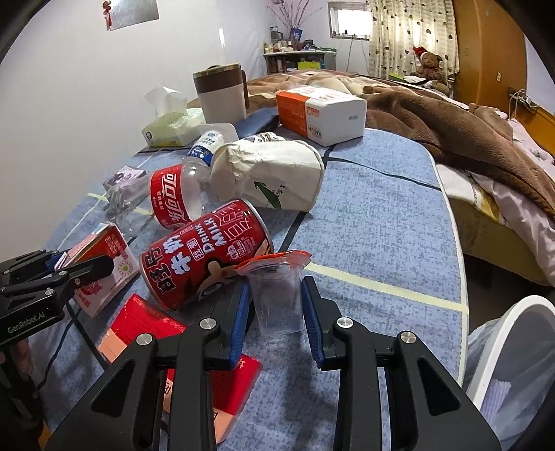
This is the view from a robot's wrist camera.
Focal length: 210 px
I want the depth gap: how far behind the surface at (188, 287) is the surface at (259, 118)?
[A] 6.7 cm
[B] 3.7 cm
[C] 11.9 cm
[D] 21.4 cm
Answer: D
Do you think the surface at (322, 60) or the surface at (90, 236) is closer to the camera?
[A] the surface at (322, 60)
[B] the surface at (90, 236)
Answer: B
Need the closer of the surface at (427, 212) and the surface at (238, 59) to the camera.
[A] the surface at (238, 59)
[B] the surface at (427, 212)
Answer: B
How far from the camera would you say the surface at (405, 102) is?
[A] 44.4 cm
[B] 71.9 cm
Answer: A
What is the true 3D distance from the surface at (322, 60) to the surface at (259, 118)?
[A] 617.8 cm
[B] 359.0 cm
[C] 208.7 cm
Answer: C
